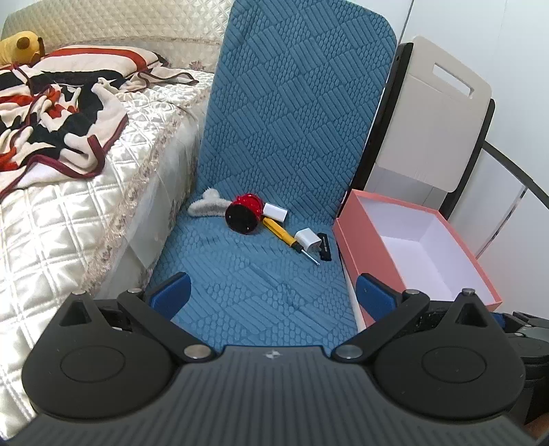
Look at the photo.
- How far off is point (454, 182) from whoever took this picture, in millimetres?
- 587 millimetres
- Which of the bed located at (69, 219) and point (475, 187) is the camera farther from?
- point (475, 187)
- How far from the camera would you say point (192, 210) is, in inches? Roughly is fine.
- 20 inches
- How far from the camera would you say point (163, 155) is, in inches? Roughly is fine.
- 17 inches
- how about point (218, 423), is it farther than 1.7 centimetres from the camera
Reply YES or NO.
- YES
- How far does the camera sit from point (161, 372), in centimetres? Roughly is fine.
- 5 centimetres
